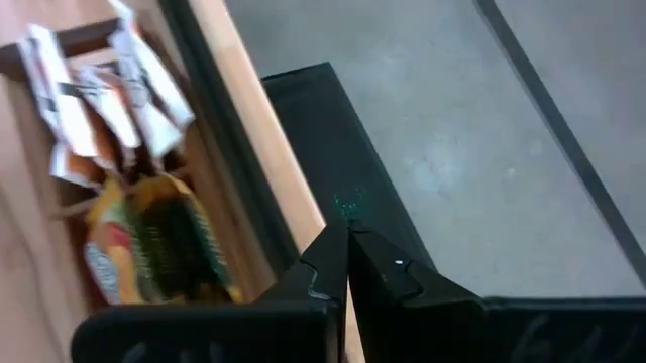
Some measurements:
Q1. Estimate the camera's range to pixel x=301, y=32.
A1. Estimated at 115.4 cm.

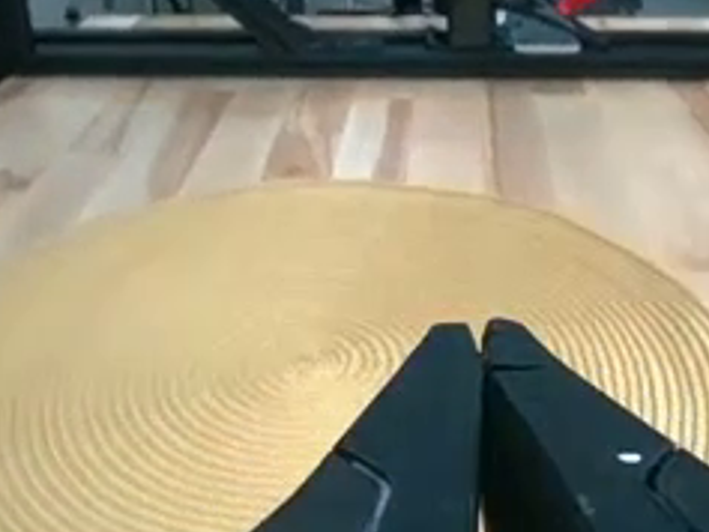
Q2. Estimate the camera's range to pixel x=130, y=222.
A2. Estimated at 52.3 cm.

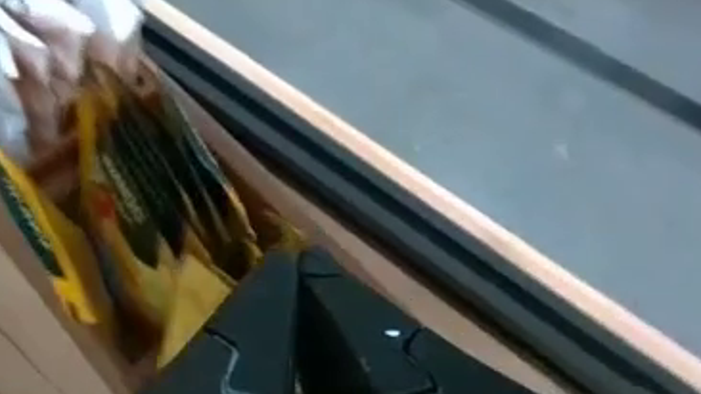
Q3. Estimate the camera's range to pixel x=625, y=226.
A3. Estimated at 127.0 cm.

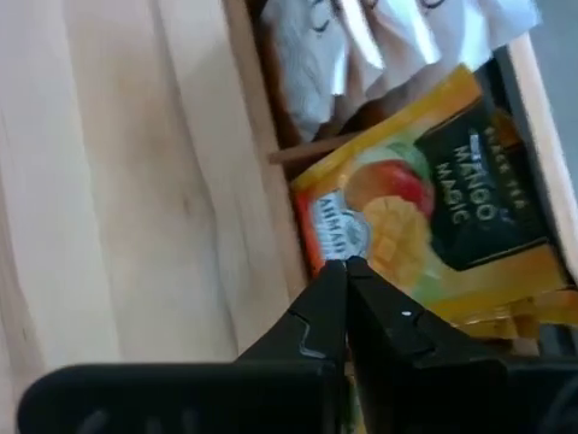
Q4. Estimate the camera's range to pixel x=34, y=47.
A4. Estimated at 20.6 cm.

